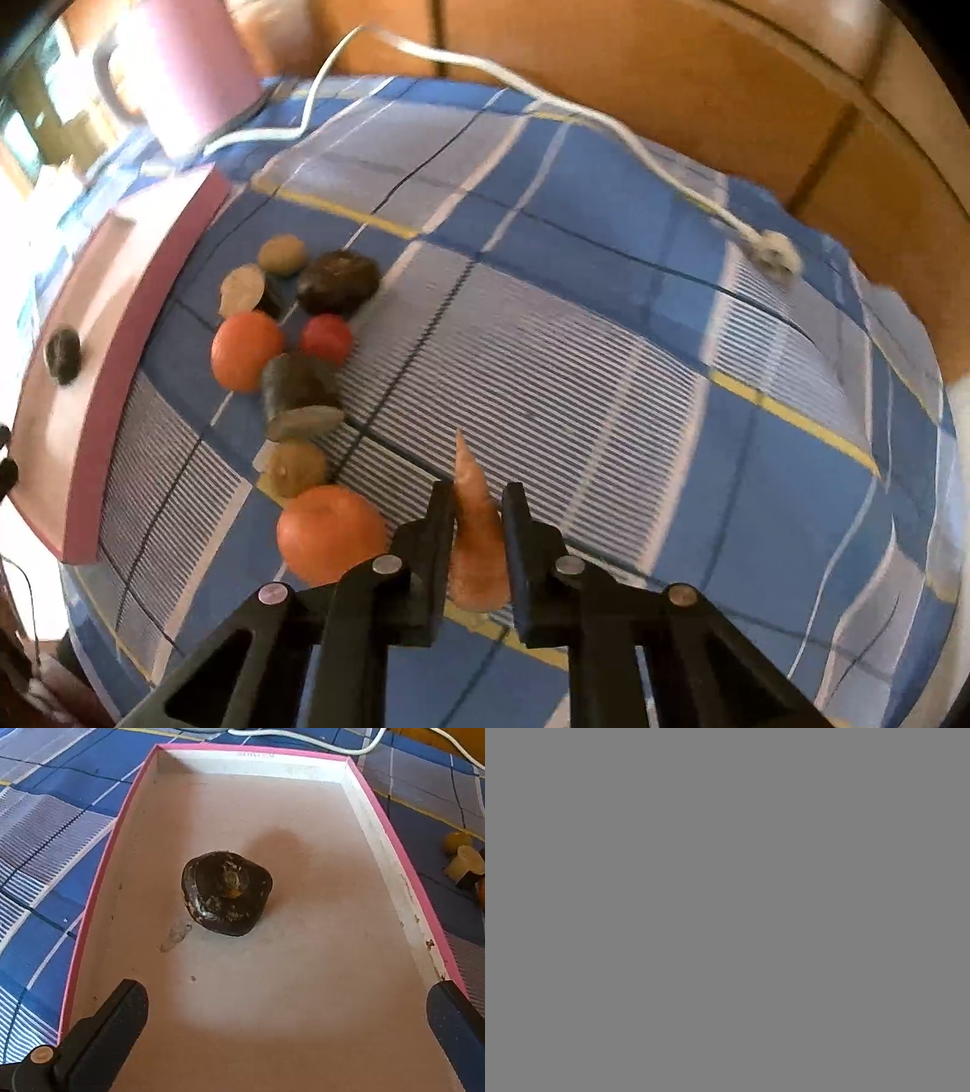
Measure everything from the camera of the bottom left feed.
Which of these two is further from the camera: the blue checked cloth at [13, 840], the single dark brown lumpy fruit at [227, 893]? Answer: The blue checked cloth
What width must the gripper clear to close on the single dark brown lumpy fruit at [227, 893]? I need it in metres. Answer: 0.048 m
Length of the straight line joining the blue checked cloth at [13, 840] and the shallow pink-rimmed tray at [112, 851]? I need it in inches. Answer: 4.7 in
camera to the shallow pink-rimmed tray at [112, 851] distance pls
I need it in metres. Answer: 0.186 m
